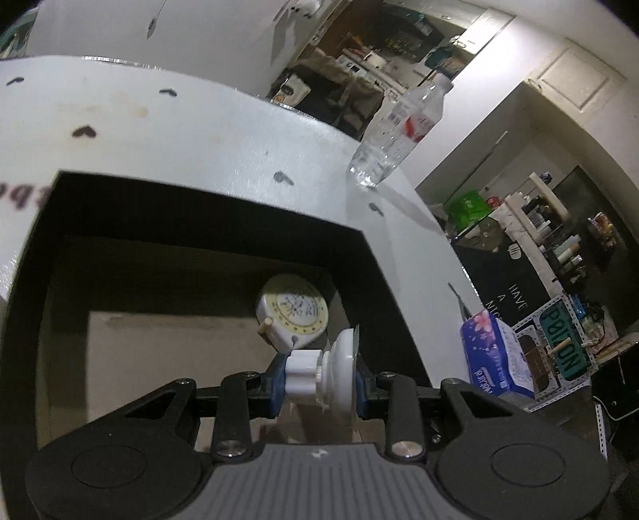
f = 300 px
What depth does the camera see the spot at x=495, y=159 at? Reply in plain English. Roughly 157.5 cm.
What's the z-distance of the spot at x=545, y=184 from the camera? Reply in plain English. 115.8 cm.
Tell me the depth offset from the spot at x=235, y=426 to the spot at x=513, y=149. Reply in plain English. The gap is 145.2 cm.
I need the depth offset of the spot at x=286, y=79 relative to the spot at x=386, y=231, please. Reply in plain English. Roughly 57.7 cm farther from the camera.
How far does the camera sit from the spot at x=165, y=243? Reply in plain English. I'd estimate 15.7 cm.
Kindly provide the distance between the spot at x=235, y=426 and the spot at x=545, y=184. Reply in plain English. About 173.5 cm, straight-line.
